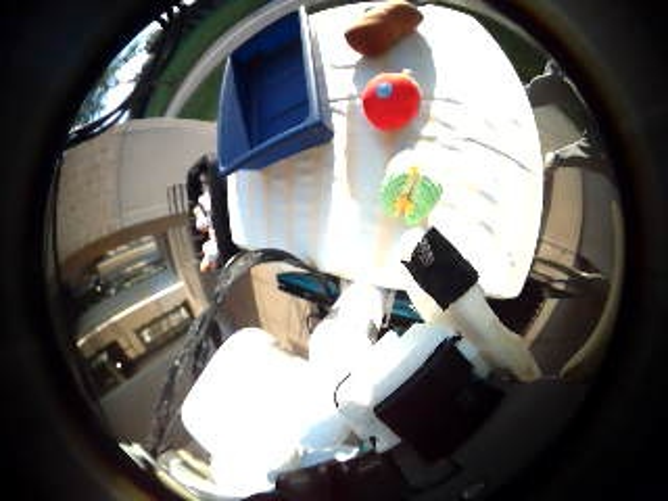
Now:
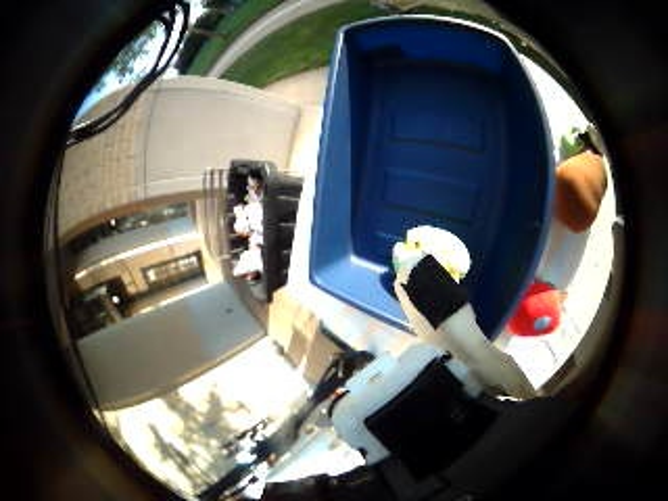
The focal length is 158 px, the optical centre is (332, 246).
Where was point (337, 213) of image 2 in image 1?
[234, 136]
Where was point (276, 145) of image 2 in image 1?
hidden
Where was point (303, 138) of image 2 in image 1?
hidden
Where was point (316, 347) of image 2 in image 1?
hidden
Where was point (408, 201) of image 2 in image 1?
[274, 114]
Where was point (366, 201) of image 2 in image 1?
[255, 130]
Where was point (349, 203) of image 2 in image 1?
[244, 133]
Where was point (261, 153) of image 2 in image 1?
hidden
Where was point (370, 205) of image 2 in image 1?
[258, 130]
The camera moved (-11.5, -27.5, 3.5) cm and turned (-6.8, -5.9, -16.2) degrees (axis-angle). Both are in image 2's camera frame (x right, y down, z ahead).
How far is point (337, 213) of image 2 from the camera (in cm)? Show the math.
Match in image 1: (234, 136)
Lens distortion: too large to triangulate
Estimated depth ≈ 21.5 cm
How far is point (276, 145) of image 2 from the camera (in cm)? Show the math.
Match in image 1: hidden, so can't triangulate
Estimated depth ≈ 115.8 cm
